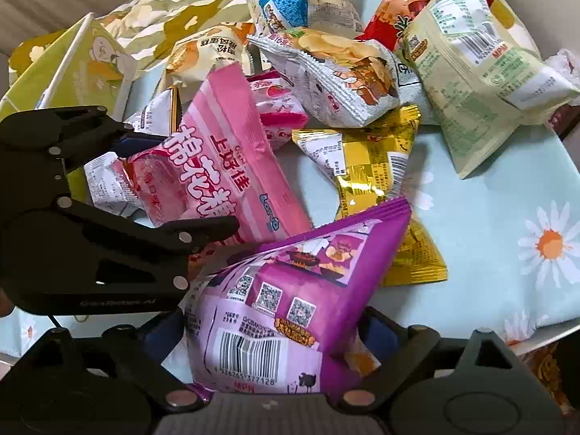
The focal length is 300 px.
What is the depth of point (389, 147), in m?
0.16
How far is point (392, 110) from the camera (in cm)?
16.6
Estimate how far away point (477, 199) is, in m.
0.17
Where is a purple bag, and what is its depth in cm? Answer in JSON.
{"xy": [272, 323], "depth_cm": 10.7}
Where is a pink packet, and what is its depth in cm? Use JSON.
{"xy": [218, 165], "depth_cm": 17.0}
